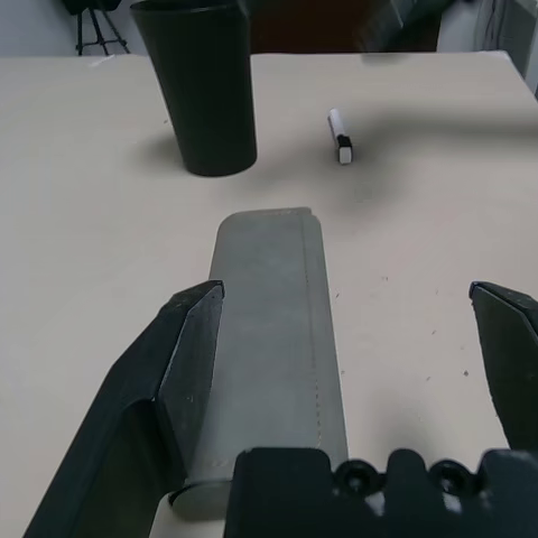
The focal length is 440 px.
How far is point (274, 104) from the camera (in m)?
0.462
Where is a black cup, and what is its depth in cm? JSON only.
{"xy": [195, 38], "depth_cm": 27.2}
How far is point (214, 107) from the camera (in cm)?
30.6
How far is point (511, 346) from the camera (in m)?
0.099
